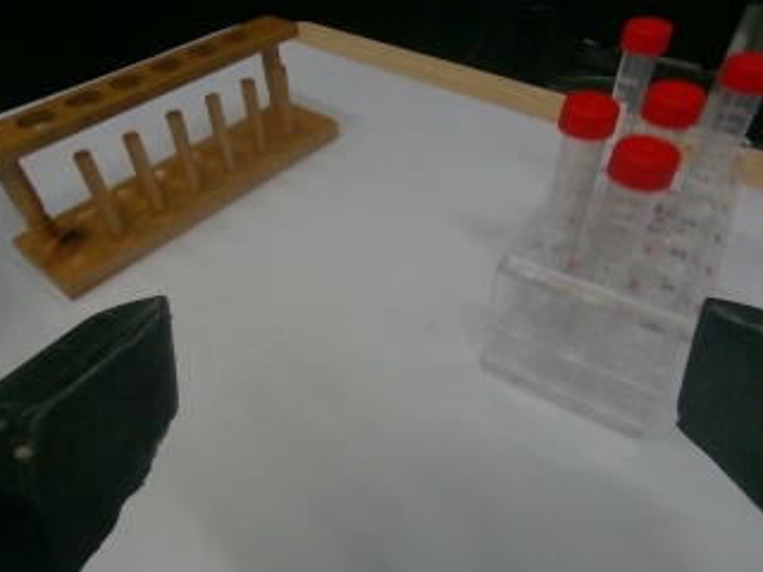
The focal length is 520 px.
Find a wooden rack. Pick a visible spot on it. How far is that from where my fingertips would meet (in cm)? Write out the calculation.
Where the fingertips would meet: at (414, 315), depth ≈ 11.2 cm
Wooden rack: at (84, 244), depth ≈ 32.4 cm
Ahead = object depth - fingertip depth = 32.4 - 11.2 = 21.2 cm
Right of the fingertips ≈ -19.0 cm
Down from the fingertips ≈ -3.2 cm
Distance = √(ahead² + right² + down²) = √(21.2² + (-19.0)² + (-3.2)²) = 28.6 cm
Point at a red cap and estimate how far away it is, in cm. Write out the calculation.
Position in the image: (590, 110)
Edges: (561, 115), (618, 115)
Apparent span = 618 - 561 = 57 px
Real span ≈ 2.0 cm
Distance = focal length × real span / apparent span = 520 × 2.0 / 57 = 18.2 cm
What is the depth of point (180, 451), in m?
0.238
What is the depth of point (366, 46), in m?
0.631
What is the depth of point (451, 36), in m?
1.520
